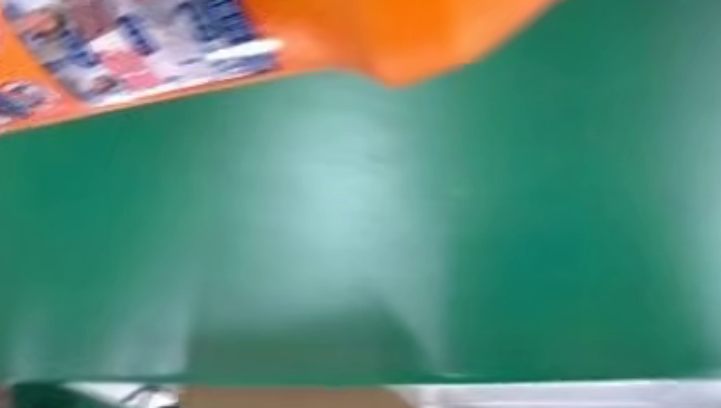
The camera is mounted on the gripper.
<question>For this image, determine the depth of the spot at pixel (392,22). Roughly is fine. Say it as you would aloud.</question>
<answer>seventeen centimetres</answer>
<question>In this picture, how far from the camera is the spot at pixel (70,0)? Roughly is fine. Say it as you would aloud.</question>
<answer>seventeen centimetres</answer>
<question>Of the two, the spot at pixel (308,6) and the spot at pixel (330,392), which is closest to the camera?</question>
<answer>the spot at pixel (308,6)</answer>
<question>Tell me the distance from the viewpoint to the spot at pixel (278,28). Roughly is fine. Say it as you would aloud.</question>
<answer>eighteen centimetres</answer>
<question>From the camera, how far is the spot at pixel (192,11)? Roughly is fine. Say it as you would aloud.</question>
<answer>seventeen centimetres</answer>
